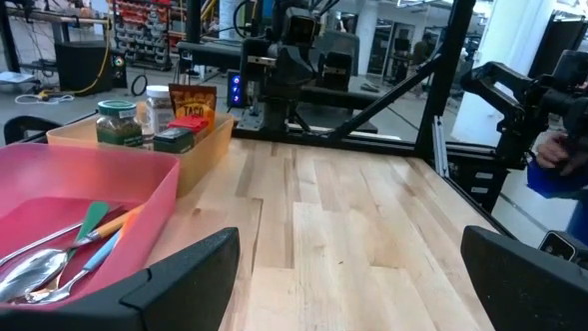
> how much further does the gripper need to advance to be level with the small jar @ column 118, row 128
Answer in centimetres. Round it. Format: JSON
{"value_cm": 33}
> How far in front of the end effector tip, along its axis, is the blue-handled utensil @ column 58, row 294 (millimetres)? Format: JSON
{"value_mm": 119}
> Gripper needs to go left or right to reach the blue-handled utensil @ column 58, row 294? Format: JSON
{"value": "left"}
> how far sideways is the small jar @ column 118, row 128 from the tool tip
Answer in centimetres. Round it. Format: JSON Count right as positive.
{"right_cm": -28}
